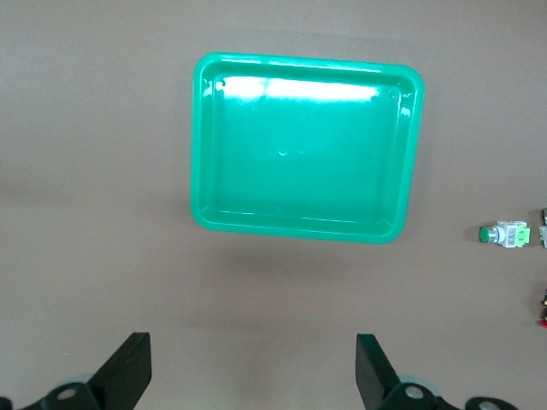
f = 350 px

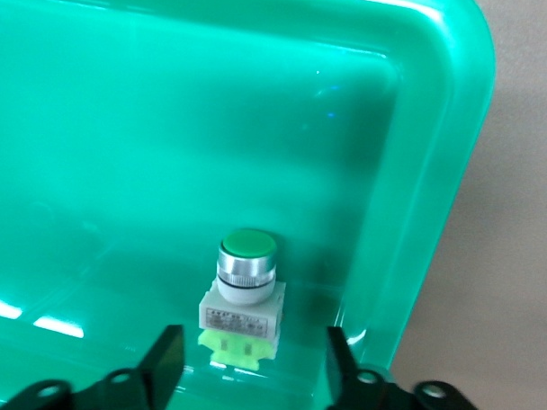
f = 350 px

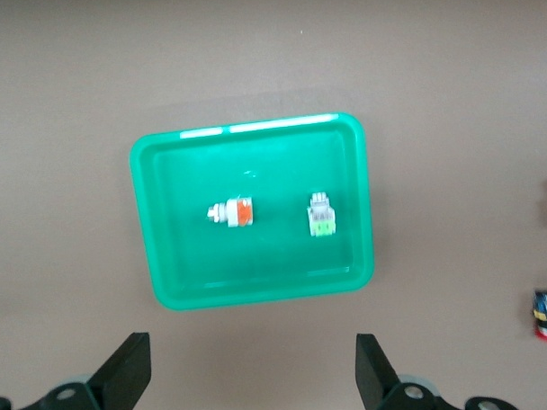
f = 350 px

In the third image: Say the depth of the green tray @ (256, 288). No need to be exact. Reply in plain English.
About 54 cm.
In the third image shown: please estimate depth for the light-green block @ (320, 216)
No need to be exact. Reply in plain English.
The depth is 50 cm.
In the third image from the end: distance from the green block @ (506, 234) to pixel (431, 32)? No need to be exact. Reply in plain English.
Close to 33 cm.
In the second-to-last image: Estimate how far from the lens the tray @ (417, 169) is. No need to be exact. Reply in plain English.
I'd say 13 cm.
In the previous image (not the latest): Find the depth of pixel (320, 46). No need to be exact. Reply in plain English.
Around 14 cm.
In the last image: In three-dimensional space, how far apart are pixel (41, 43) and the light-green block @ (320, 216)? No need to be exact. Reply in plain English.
~46 cm
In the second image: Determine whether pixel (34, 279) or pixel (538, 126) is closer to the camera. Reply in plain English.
Pixel (538, 126), I think.
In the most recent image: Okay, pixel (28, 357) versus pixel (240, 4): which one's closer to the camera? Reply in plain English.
Pixel (240, 4) is closer.
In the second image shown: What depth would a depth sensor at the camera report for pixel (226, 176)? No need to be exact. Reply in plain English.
Around 17 cm.
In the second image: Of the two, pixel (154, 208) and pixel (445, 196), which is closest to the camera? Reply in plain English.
Pixel (445, 196) is in front.
